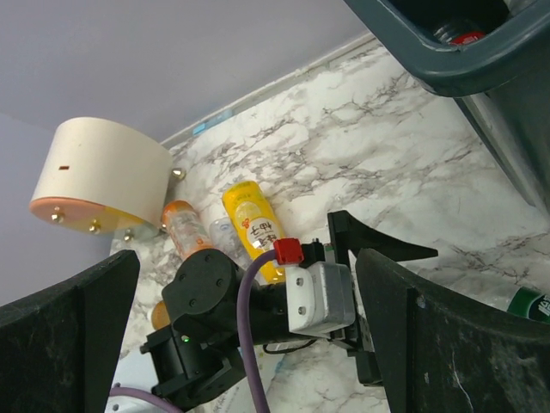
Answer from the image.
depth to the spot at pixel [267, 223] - 558 mm
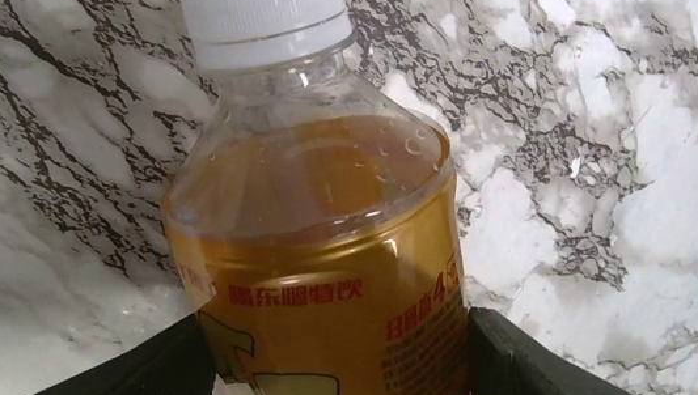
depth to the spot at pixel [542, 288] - 245 mm
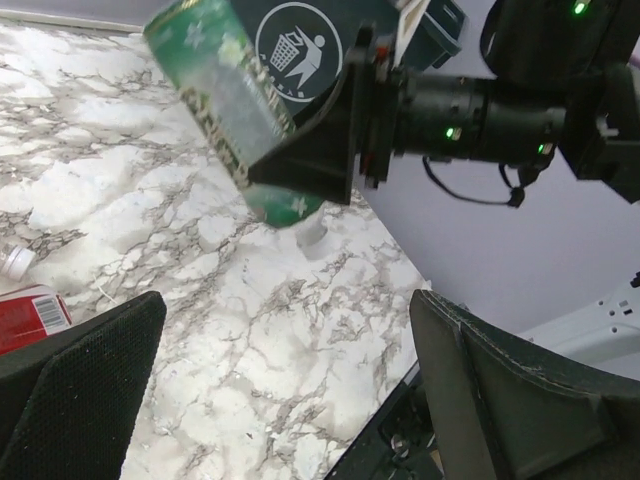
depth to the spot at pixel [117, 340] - 109 mm
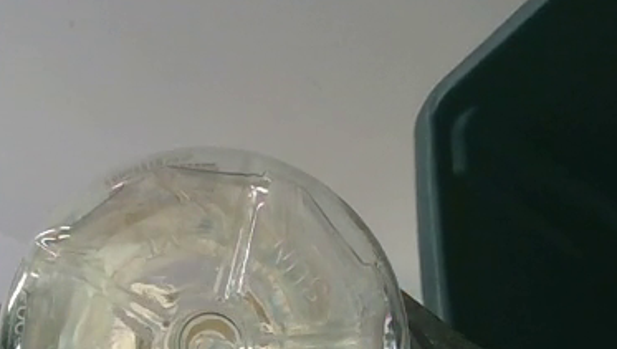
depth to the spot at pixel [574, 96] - 333 mm
